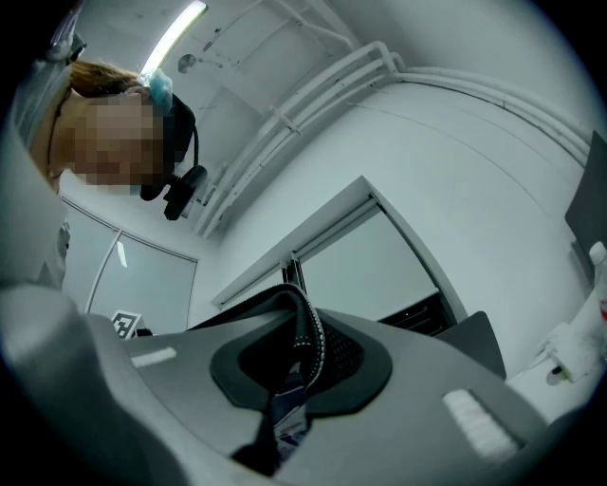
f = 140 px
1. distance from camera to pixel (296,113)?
Estimated at 115.9 cm.
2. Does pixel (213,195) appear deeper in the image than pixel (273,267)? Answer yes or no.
yes
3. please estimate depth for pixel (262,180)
About 183.2 cm from the camera.
